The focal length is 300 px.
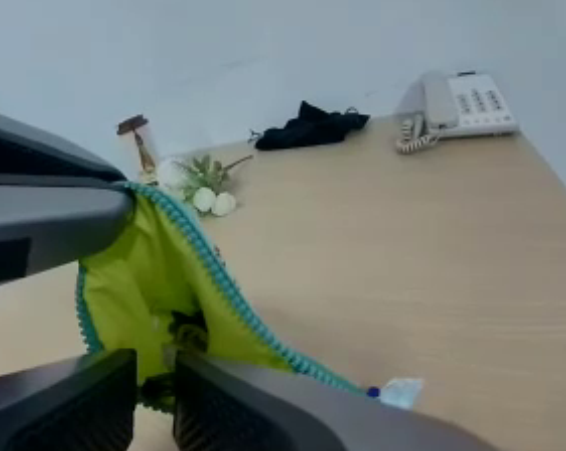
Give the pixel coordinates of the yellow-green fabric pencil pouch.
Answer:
(152, 286)

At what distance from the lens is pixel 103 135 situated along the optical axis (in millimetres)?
1023

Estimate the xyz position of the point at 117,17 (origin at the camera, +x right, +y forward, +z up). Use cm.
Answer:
(-45.9, 73.2, 66.5)

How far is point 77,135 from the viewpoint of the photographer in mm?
1059

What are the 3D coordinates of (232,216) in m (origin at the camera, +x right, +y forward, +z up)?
(-0.081, 0.505, 0.015)

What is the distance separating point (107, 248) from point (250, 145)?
29.47 inches

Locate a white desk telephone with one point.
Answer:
(462, 105)

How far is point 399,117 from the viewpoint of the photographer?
71.4cm

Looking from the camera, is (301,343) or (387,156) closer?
(301,343)

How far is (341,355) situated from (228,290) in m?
0.188

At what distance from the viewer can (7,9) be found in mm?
752

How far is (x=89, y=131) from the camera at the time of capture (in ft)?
3.383

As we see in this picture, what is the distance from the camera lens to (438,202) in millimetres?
411

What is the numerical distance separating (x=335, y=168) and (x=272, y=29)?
0.403 m

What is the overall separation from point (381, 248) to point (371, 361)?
0.475 ft

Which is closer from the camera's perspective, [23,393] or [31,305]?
[23,393]

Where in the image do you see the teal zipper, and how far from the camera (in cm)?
[240, 305], 10.2 cm

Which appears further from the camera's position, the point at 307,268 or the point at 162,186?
the point at 162,186

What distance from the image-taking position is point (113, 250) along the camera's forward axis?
0.360 feet

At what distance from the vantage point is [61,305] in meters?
0.365
